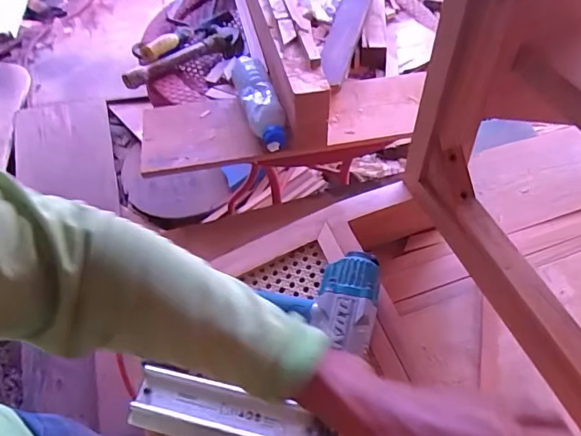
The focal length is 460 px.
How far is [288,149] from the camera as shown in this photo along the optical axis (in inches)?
26.75

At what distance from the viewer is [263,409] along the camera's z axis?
0.464m

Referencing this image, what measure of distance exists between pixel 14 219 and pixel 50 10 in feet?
6.898

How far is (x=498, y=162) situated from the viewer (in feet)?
2.507

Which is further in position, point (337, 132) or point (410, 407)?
point (337, 132)

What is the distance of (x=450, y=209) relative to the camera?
0.546m

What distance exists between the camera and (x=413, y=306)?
60.5 centimetres

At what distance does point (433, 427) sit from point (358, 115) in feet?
1.724

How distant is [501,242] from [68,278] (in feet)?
1.418

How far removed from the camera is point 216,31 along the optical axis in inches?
33.19

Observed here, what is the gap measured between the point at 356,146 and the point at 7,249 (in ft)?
1.680

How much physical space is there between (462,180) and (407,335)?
0.209 meters

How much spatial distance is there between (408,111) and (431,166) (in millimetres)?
211

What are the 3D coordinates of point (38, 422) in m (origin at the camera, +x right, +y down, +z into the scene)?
(-0.325, 0.265, 0.609)

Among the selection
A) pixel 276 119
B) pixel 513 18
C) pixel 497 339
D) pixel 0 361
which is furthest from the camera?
pixel 0 361

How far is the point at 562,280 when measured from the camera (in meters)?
0.628

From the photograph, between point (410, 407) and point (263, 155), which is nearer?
point (410, 407)

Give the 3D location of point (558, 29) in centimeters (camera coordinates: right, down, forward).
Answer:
(27.9, -19.6, 46.3)

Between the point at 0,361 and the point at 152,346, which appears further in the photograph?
the point at 0,361

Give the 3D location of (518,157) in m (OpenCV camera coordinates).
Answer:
(0.398, -0.105, 0.776)

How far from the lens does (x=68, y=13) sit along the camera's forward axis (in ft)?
6.436

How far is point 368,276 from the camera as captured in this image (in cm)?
49.3

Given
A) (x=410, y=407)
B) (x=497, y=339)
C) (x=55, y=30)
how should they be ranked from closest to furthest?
1. (x=410, y=407)
2. (x=497, y=339)
3. (x=55, y=30)
